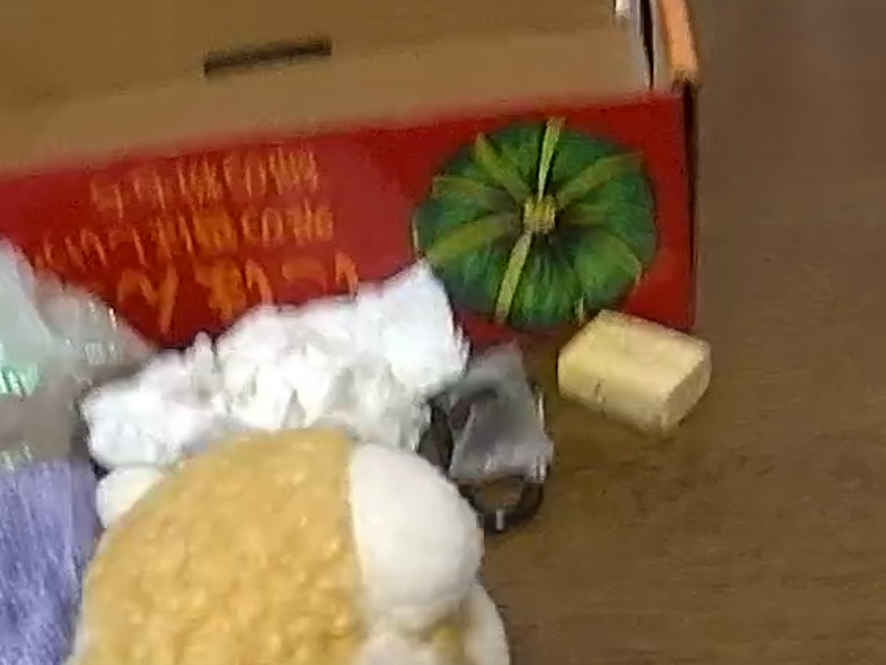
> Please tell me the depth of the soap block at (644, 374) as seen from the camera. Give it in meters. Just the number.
0.268
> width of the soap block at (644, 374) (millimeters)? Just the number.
35
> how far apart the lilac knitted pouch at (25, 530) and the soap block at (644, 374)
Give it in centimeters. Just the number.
14.6
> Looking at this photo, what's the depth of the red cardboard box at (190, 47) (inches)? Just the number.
19.8
